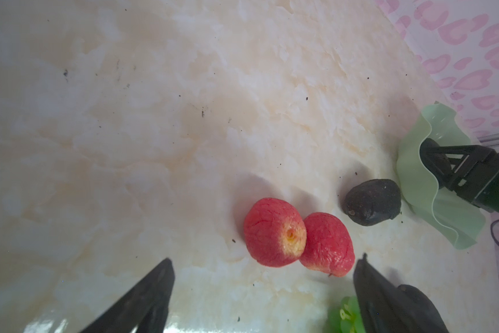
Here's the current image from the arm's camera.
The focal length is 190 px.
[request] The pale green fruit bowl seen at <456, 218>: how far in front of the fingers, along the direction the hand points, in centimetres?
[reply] 19
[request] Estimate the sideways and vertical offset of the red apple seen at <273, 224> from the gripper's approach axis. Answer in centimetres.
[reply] right by 1, down by 2
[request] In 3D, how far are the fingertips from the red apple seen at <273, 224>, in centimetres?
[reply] 6
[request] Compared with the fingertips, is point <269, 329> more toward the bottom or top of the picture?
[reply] bottom
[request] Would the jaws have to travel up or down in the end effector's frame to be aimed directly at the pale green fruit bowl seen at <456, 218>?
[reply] down
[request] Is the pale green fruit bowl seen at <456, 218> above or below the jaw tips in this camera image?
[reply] above
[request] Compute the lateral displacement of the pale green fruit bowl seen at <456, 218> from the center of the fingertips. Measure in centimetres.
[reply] right by 33
